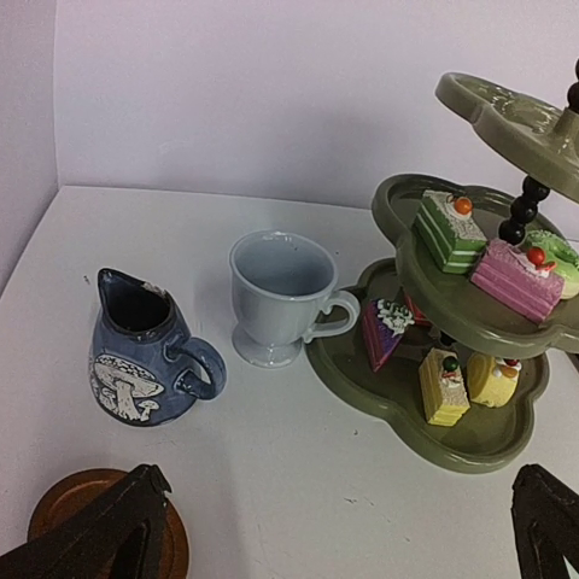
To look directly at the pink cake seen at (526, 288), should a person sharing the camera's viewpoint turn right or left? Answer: right
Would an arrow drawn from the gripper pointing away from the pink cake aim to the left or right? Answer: left
